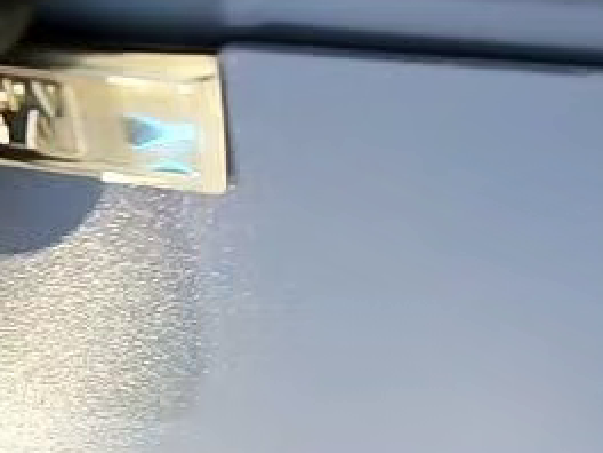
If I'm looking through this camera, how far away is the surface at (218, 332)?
103 millimeters.
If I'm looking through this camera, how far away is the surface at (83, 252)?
94 millimeters.
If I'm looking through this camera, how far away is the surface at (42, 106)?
76 millimeters.
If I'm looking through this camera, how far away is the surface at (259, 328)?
103 millimeters.
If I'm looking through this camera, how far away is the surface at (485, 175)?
99 millimeters.
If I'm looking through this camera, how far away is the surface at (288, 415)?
118 millimeters.
